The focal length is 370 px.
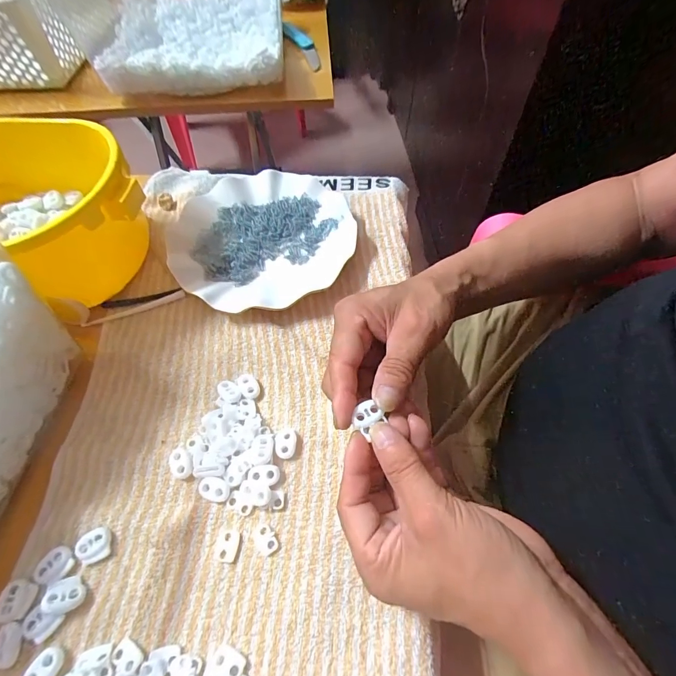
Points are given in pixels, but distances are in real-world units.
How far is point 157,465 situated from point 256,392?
0.293 feet

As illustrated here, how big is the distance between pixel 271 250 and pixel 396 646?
1.096ft

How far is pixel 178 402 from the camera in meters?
0.307

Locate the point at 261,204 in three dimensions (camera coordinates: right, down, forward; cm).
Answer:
(-8.5, -14.9, 41.5)

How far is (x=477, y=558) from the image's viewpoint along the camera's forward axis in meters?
0.174

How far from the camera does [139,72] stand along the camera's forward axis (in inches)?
20.44

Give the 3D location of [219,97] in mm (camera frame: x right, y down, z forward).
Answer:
(-179, -361, 561)

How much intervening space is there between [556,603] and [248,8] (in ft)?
2.881

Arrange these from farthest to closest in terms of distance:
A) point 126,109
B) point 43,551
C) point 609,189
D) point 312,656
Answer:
point 126,109 > point 609,189 > point 43,551 > point 312,656

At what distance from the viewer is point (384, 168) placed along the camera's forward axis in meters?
1.794

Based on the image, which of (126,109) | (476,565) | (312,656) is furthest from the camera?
(126,109)

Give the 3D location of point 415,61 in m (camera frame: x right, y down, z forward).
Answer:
(0.248, -0.886, 1.193)

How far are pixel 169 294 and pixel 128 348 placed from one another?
62mm

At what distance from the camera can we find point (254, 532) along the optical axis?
0.834 ft

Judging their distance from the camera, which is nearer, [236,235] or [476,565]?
[476,565]

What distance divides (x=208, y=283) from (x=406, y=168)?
1726 millimetres

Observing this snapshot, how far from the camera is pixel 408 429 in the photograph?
0.237 meters

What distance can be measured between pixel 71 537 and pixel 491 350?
381 mm

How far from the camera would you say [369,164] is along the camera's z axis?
1705mm

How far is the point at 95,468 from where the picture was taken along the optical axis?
0.916ft

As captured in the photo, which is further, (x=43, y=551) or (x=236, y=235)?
(x=236, y=235)

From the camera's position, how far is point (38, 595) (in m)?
0.235

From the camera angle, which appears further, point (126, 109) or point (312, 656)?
point (126, 109)
